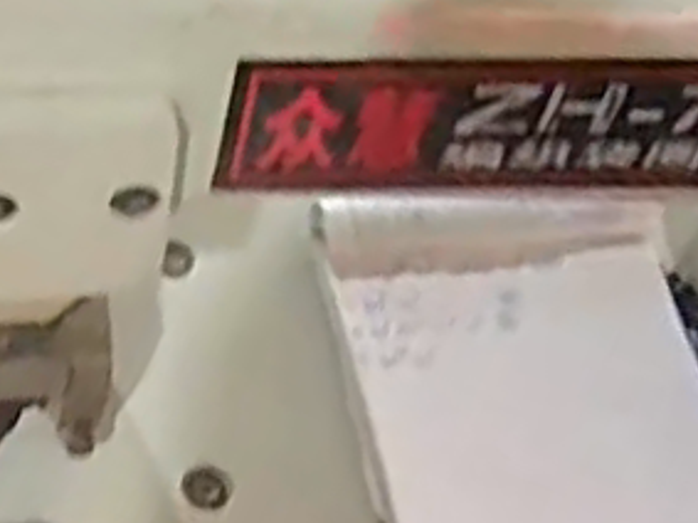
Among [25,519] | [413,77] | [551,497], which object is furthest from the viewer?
[551,497]

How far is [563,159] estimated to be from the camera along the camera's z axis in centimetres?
35.0

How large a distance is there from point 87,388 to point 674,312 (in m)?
0.238

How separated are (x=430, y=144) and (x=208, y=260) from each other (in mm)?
208

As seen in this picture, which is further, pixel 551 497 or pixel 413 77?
pixel 551 497

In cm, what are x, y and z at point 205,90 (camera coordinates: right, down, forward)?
(-3.2, -3.8, 30.8)

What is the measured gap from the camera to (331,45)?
0.303m

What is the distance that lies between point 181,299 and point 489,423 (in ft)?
0.391

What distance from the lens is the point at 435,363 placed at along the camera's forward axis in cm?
51.4

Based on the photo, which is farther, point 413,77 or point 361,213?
point 361,213

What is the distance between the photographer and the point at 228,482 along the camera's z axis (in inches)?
18.66

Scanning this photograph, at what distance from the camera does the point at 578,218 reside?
0.559 meters

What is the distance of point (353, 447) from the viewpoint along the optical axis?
19.19 inches

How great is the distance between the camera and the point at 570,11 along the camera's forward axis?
1.021 feet

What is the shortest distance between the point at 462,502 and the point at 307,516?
5.4 centimetres

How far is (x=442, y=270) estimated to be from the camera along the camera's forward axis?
53.7 centimetres

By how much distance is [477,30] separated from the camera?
0.307 metres

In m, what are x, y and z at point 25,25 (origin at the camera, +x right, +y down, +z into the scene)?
(-0.068, -0.050, 0.286)

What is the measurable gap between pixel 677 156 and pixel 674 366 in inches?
7.57

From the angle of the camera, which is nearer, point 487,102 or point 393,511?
point 487,102

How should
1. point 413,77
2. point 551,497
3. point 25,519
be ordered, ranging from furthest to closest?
point 551,497 > point 25,519 > point 413,77

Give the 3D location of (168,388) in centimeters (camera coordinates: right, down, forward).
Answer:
(-6.4, 4.6, 49.0)

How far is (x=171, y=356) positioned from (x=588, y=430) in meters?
0.150
